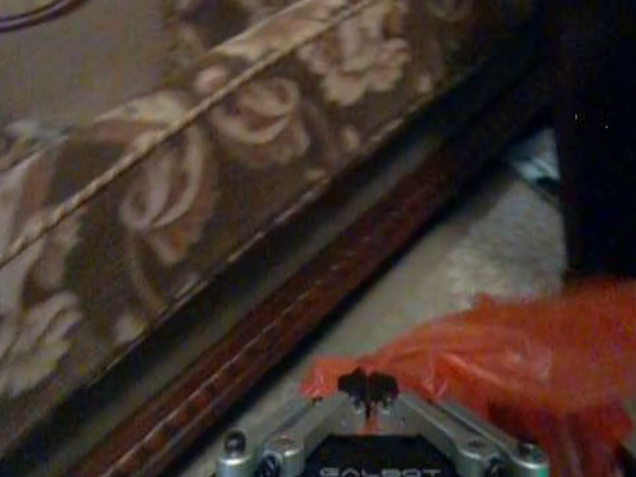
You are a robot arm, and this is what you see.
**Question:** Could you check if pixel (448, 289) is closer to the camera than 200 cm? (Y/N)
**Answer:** Y

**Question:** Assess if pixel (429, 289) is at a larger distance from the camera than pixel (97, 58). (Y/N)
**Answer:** N

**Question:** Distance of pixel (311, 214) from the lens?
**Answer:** About 80.6 cm from the camera.

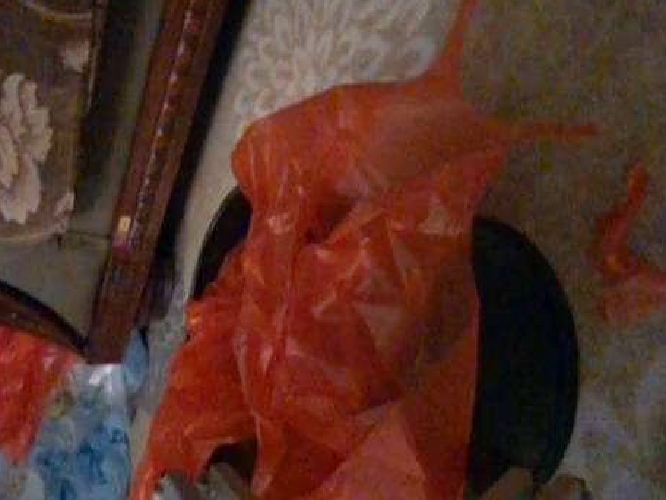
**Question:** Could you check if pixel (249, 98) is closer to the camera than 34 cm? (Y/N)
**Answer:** N

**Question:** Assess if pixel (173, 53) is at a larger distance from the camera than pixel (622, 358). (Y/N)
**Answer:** Y

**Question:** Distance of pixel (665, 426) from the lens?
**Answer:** About 35.4 cm from the camera.

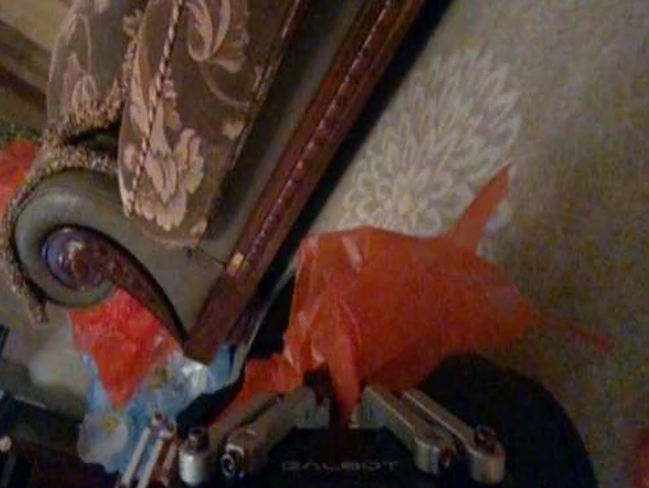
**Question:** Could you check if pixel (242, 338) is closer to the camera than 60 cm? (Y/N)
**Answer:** N

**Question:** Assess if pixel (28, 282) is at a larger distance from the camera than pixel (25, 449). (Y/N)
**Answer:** N

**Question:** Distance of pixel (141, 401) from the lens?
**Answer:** About 126.5 cm from the camera.

